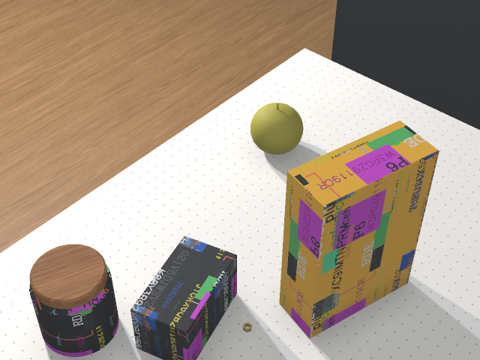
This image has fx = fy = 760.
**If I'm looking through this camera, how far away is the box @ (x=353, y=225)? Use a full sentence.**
Looking through the camera, the box @ (x=353, y=225) is about 778mm away.

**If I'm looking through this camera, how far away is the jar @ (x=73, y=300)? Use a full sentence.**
Looking through the camera, the jar @ (x=73, y=300) is about 789mm away.

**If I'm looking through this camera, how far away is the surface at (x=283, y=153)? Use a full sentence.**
Looking through the camera, the surface at (x=283, y=153) is about 1090mm away.

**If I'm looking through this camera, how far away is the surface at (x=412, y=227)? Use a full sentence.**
Looking through the camera, the surface at (x=412, y=227) is about 854mm away.

